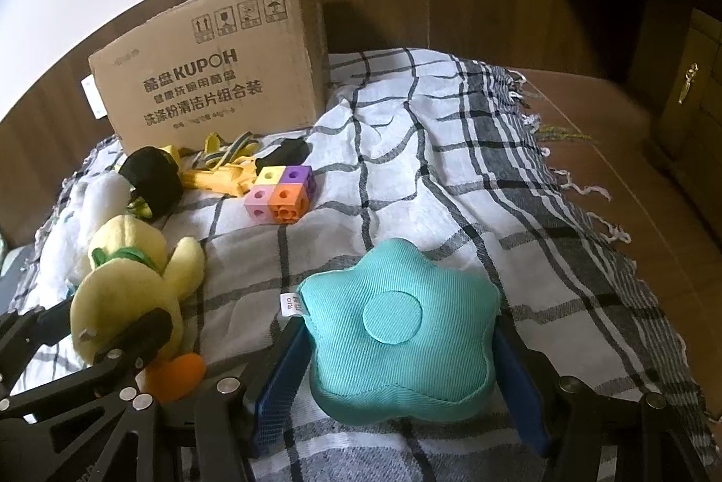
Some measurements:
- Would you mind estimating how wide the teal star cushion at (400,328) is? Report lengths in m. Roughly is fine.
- 0.06 m
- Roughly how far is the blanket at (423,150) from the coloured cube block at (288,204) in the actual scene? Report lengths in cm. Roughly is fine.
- 10 cm
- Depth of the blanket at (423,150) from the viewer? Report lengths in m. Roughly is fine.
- 0.21 m
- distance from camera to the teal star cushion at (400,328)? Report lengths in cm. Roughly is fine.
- 10 cm
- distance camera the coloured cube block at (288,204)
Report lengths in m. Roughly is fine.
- 0.20 m
